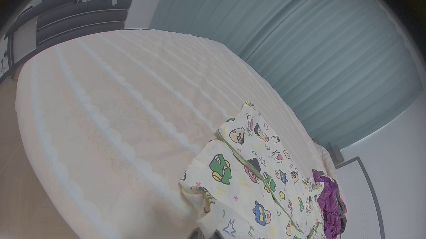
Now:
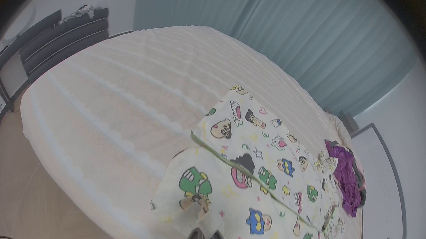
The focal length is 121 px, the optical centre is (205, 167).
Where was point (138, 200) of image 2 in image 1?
[133, 218]
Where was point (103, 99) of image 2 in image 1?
[107, 90]
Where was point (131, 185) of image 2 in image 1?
[127, 198]
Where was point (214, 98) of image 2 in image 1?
[221, 115]
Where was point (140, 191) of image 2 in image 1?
[137, 207]
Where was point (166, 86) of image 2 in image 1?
[177, 93]
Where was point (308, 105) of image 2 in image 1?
[300, 135]
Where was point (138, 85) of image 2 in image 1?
[148, 85]
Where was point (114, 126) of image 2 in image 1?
[114, 124]
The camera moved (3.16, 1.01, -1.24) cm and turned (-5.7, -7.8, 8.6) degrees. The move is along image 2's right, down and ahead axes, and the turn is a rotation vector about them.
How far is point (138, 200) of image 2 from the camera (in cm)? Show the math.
In image 1: (133, 218)
Lens distortion: too large to triangulate
Depth by eye ≈ 13.8 cm
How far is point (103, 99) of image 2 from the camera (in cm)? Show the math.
In image 1: (107, 90)
Lens distortion: too large to triangulate
Depth by eye ≈ 16.6 cm
